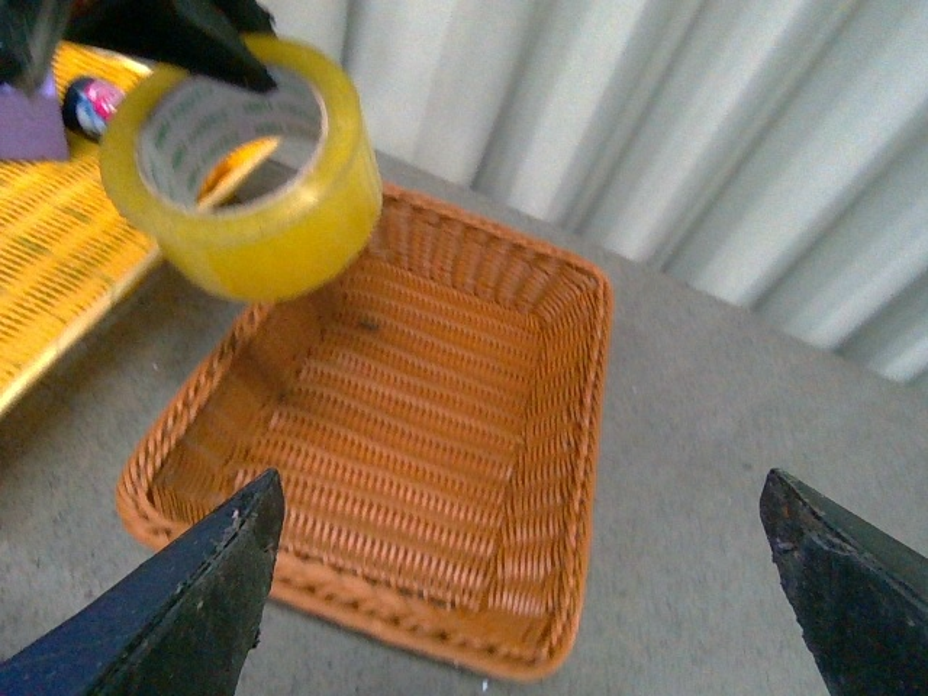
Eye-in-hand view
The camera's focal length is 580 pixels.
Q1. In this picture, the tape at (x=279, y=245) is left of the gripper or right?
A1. left

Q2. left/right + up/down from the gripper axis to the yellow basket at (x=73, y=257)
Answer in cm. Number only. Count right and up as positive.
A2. [-29.3, -7.7]

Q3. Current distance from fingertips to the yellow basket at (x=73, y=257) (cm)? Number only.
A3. 44.0

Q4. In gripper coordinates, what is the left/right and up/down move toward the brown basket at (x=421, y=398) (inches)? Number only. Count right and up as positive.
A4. [-1.6, -6.6]

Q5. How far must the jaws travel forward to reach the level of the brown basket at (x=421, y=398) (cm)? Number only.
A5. 27.2

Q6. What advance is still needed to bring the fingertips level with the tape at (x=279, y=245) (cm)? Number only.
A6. 14.0

